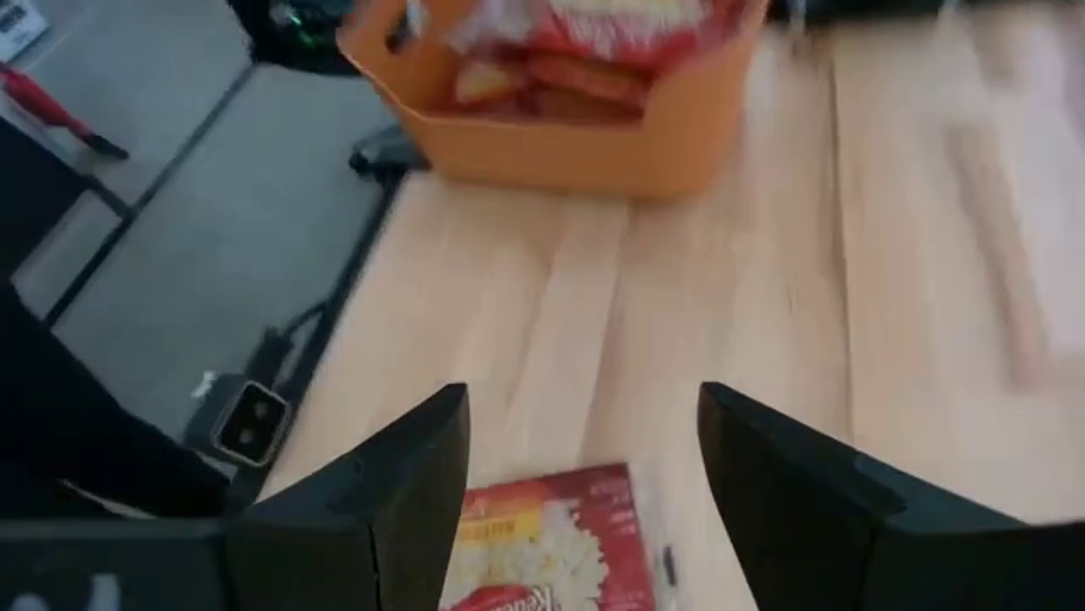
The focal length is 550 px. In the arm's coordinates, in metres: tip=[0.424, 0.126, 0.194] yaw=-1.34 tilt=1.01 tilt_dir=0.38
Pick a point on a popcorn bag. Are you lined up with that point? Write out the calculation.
Popcorn bag: pixel (548, 550)
Spot straight below the gripper: (651, 577)
Gap right in the image ≈ -0.049 m
Gap up in the image ≈ 0.015 m
Image right, in the arm's axes = (cos(yaw), sin(yaw)) = (cos(-1.34), sin(-1.34)) = (0.229, -0.973)
Image up, in the arm's axes = (-sin(yaw), cos(yaw)) = (0.973, 0.229)
Move = gap right × image right + gap up × image up = -0.049 × (0.229, -0.973) + 0.015 × (0.973, 0.229) = (0.003, 0.051) m
New position = tip + move = (0.424, 0.126) + (0.003, 0.051) = (0.427, 0.177) m
Length of the move = √(0.003² + 0.051²) = 0.051 m
Lined up (within 0.02 m)? 0.051 ≥ 0.02, so no
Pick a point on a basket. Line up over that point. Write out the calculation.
Basket: pixel (653, 158)
Spot straight below the gripper: (651, 577)
Gap right in the image ≈ 0.031 m
Gap up in the image ≈ 0.233 m
Image right, in the arm's axes = (cos(yaw), sin(yaw)) = (cos(-1.34), sin(-1.34)) = (0.229, -0.973)
Image up, in the arm's axes = (-sin(yaw), cos(yaw)) = (0.973, 0.229)
Move = gap right × image right + gap up × image up = 0.031 × (0.229, -0.973) + 0.233 × (0.973, 0.229) = (0.234, 0.023) m
New position = tip + move = (0.424, 0.126) + (0.234, 0.023) = (0.658, 0.149) m
Length of the move = √(0.234² + 0.023²) = 0.235 m
Already lined up (within 0.02 m)? 0.235 ≥ 0.02, so no
